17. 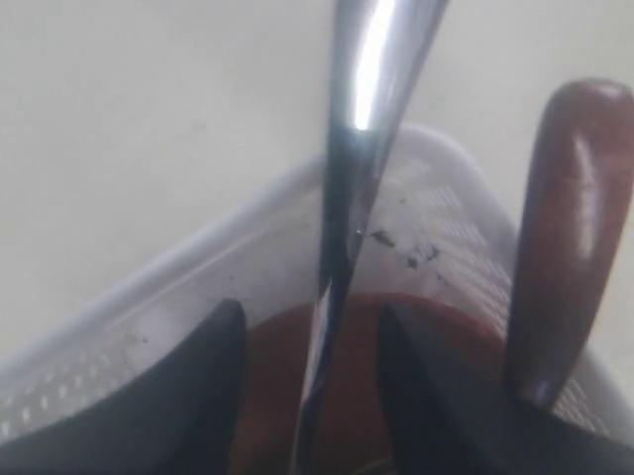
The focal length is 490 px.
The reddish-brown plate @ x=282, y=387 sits 15 cm from the camera.
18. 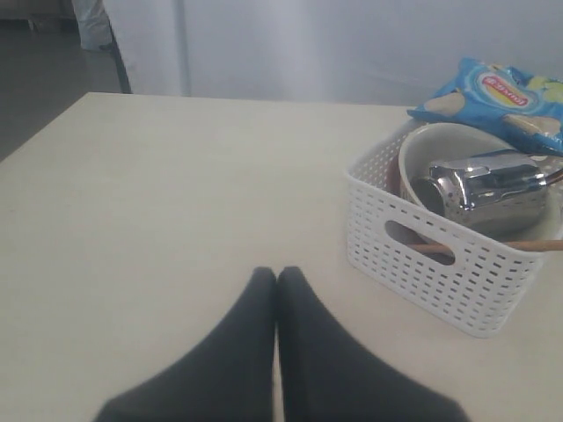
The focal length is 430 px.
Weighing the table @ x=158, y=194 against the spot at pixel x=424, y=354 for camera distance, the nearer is the spot at pixel x=424, y=354.
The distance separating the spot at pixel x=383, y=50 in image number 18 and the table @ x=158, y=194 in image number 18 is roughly 60 cm.
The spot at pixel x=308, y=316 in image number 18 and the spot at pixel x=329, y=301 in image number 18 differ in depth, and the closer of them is the spot at pixel x=308, y=316 in image number 18.
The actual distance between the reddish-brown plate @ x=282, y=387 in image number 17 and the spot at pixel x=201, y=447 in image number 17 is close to 8 cm.
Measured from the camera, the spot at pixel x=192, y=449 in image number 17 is 7 cm away.
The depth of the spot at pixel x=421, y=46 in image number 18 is 88 cm.
